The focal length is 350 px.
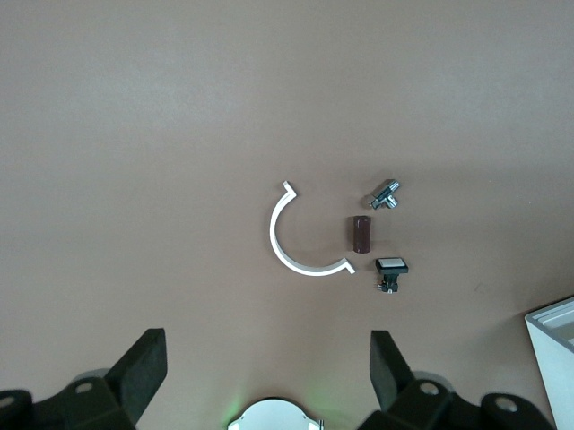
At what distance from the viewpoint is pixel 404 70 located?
21.70 inches

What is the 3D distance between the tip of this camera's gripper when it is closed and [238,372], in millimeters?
579

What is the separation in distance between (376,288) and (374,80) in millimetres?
363

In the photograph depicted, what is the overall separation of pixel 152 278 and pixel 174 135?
10.23 inches

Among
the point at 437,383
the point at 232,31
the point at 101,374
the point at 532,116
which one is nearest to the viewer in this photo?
the point at 437,383

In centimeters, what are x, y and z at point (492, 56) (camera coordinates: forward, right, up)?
(54.9, 32.3, 25.8)

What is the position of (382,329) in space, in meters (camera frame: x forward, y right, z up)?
(0.666, 0.178, -0.212)

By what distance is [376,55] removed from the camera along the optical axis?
1.788ft

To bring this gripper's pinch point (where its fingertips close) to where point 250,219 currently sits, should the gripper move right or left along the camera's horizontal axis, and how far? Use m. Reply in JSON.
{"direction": "left", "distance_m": 0.058}

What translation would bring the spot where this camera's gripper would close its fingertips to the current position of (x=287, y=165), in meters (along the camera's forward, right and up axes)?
(0.421, 0.006, 0.152)

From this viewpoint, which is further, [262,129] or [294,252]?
[294,252]

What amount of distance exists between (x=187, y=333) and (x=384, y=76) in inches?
22.64

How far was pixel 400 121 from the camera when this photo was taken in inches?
22.47

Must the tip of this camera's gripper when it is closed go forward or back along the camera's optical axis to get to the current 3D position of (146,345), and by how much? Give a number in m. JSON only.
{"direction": "back", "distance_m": 0.032}

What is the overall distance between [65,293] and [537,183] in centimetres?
87.1

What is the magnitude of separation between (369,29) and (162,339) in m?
0.55

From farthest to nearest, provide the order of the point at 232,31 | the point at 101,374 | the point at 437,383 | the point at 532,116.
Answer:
the point at 101,374 > the point at 532,116 > the point at 232,31 > the point at 437,383

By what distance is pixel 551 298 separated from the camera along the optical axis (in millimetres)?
660

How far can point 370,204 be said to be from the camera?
58.8cm

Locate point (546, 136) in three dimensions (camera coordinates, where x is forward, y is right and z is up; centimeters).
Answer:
(58.3, 43.4, 13.9)

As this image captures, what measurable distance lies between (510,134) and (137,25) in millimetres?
627

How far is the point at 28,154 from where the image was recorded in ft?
1.87

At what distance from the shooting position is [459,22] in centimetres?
53.5

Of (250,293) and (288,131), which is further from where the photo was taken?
(250,293)

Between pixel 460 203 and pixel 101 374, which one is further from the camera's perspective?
pixel 101 374

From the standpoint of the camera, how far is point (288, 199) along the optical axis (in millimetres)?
587

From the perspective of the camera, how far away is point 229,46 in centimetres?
53.8
